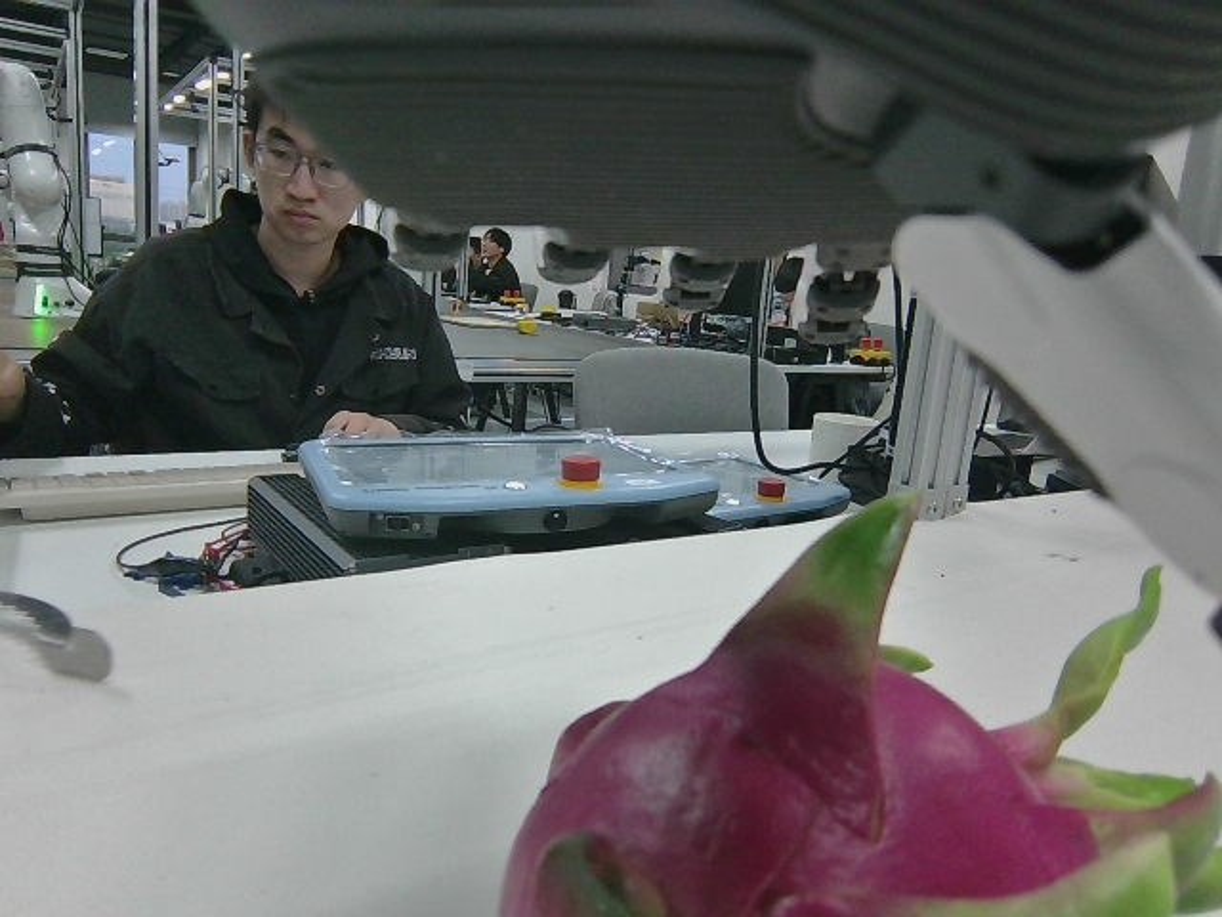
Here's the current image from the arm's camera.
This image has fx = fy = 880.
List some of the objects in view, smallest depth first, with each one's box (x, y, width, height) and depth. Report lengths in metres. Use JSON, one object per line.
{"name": "pink dragon fruit", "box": [500, 499, 722, 418], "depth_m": 0.135}
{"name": "beige keyboard", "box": [0, 462, 302, 58], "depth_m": 0.838}
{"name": "gray chair", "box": [573, 346, 216, 88], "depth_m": 1.494}

